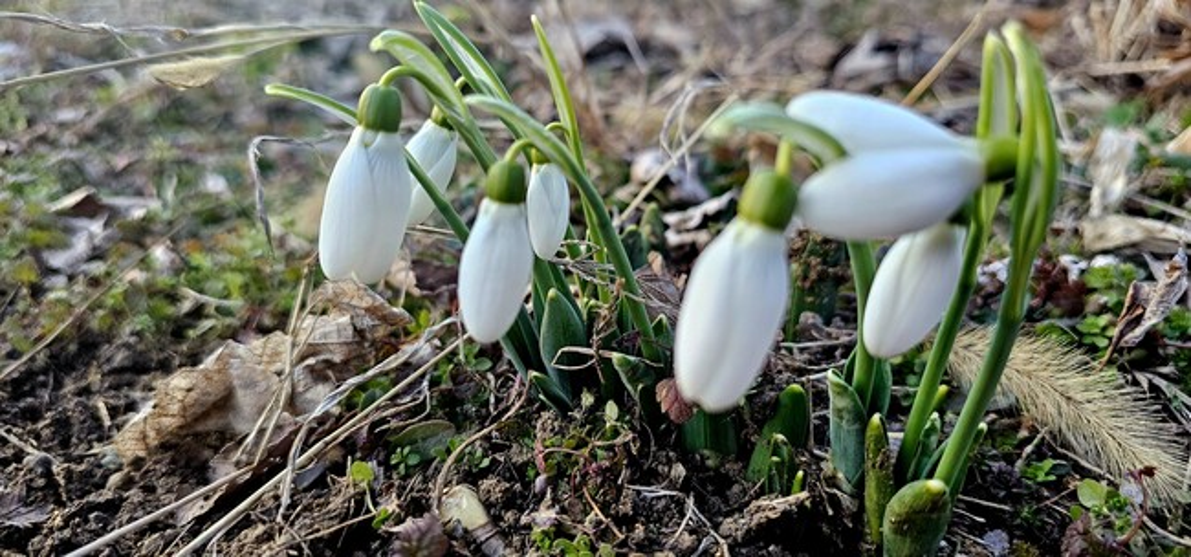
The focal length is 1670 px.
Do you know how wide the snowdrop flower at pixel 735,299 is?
Roughly 0.4 inches.

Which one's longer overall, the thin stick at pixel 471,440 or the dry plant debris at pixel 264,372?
The dry plant debris.

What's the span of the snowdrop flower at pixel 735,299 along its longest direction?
Roughly 1.0 inches.

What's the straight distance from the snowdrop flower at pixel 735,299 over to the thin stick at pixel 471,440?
Roughly 2.8 inches.

